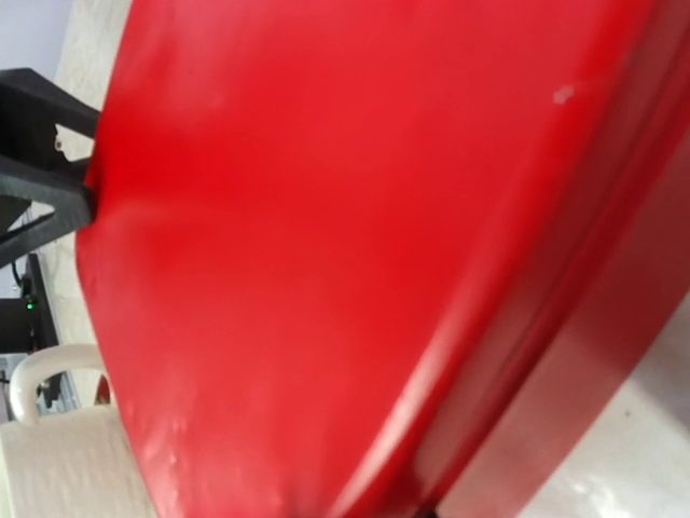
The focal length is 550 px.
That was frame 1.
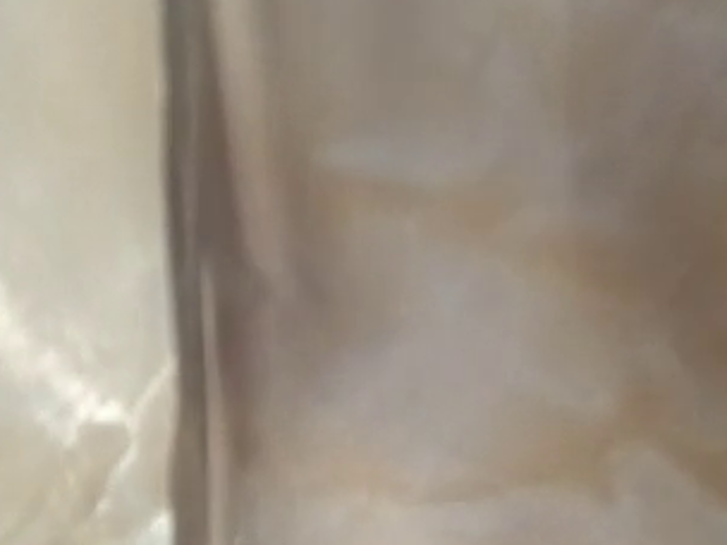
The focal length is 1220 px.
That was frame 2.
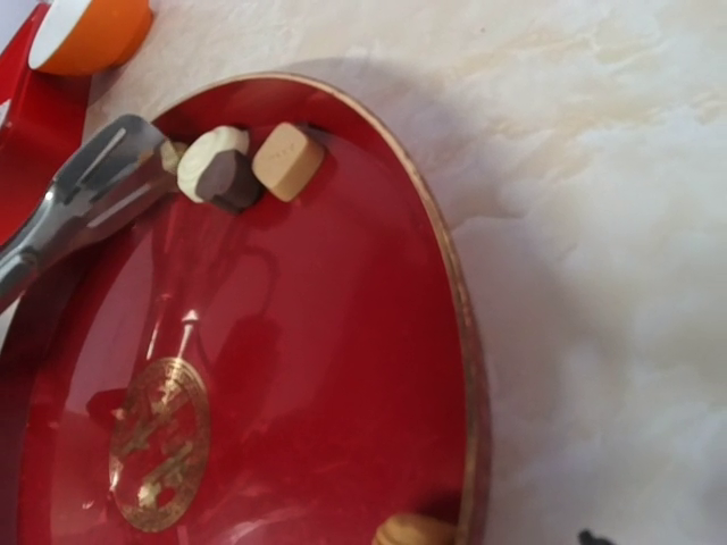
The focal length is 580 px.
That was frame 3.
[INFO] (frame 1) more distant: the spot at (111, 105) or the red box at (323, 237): the spot at (111, 105)
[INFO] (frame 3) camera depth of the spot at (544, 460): 0.131 metres
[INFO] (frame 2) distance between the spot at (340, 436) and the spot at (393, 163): 0.036 metres
